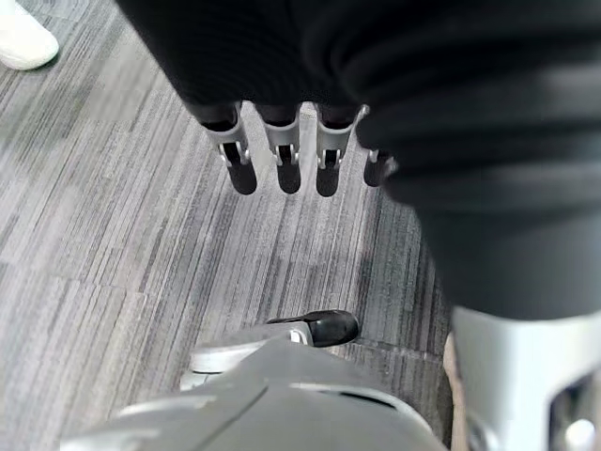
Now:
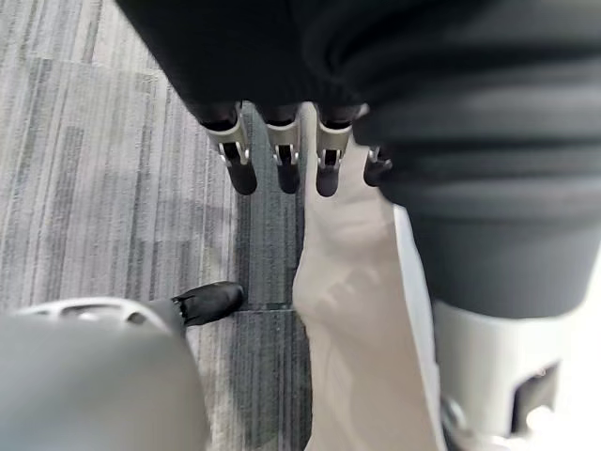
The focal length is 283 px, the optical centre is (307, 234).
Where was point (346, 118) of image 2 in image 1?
on the gripper
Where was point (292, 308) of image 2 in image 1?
[404, 354]
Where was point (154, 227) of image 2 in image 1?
[291, 248]
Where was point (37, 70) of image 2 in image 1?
hidden
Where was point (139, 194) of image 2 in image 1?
[283, 217]
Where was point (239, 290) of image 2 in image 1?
[355, 323]
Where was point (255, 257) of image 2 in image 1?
[374, 293]
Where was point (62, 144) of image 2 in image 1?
hidden
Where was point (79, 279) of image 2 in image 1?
[227, 282]
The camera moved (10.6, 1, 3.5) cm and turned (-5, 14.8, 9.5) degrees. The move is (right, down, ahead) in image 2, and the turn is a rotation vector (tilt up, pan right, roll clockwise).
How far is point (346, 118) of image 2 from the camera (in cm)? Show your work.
In image 1: it moves with the camera, so can't triangulate
Depth by eye ≈ 12.1 cm
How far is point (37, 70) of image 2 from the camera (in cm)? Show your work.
In image 1: hidden, so can't triangulate
Depth by eye ≈ 54.7 cm
